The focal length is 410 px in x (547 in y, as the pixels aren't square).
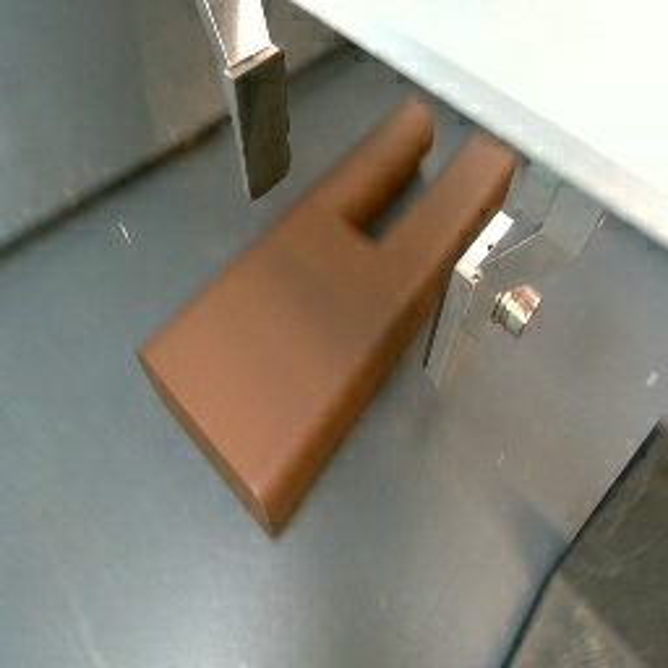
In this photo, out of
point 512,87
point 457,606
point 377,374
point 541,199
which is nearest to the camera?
point 512,87

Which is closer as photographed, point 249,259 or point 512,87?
point 512,87

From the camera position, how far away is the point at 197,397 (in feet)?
0.381

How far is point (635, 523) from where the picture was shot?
10.1 centimetres

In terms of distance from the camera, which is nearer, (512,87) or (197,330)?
(512,87)

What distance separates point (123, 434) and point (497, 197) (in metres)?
0.158

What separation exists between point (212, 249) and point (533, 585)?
0.150 metres

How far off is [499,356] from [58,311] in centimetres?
17.3

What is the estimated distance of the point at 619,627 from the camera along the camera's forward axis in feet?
0.341

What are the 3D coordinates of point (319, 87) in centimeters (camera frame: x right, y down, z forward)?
(-0.4, -11.0, 24.1)

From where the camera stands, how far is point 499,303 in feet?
0.354

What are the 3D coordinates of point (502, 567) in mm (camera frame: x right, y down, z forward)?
(52, 51, 118)

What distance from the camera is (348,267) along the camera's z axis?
141 mm

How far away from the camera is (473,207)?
15.6cm

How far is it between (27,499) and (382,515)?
0.364 feet

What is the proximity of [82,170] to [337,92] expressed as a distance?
0.458ft

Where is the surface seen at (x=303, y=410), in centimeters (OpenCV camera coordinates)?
(-0.6, 1.6, 11.4)

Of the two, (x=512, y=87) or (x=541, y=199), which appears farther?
(x=541, y=199)

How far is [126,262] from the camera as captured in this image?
0.174 metres

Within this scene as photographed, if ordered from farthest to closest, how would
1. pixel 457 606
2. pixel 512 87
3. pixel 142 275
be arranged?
pixel 142 275, pixel 457 606, pixel 512 87

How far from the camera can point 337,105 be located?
0.232m

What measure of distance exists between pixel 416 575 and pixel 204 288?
0.311 ft

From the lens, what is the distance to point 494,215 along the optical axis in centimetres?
17.2
